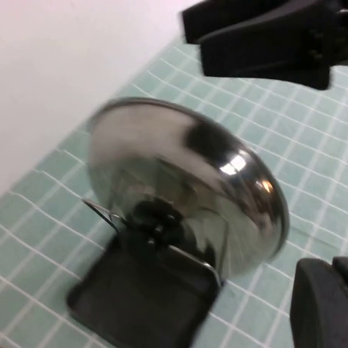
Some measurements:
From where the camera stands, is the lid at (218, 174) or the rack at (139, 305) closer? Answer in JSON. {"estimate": "lid"}
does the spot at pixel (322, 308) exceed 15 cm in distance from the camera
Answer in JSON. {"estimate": false}
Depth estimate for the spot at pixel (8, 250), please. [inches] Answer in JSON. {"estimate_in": 20.8}
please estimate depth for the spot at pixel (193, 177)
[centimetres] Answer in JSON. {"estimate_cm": 36.4}
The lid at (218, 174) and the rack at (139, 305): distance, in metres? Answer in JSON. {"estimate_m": 0.217}
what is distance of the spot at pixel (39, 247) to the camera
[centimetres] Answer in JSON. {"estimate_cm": 53.6}
